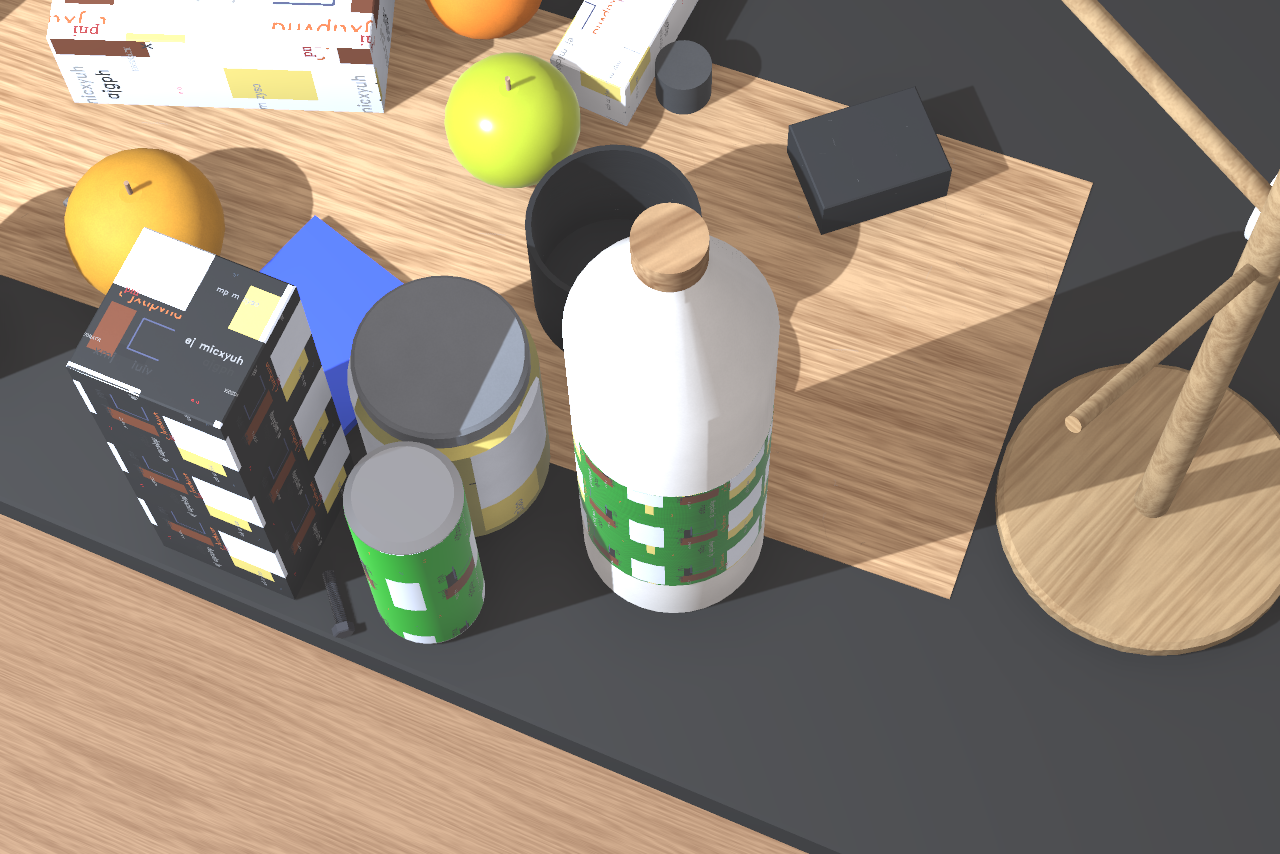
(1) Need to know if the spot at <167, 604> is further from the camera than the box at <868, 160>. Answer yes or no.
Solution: Yes
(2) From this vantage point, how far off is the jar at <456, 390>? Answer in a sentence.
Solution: In camera coordinates, the jar at <456, 390> has a depth of 114 centimeters.
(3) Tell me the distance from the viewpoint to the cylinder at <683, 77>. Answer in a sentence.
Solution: Measured from the camera, the cylinder at <683, 77> is 132 centimeters away.
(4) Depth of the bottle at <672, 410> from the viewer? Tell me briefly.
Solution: The camera depth at the bottle at <672, 410> is 102 centimeters.
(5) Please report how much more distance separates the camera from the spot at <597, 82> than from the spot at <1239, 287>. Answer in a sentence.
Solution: The front-to-back separation from the spot at <1239, 287> back to the spot at <597, 82> is 33 centimeters.
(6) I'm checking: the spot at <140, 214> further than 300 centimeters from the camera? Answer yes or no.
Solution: No
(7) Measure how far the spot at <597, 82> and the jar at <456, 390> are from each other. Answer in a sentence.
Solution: The straight-line distance between the spot at <597, 82> and the jar at <456, 390> is 24 centimeters.
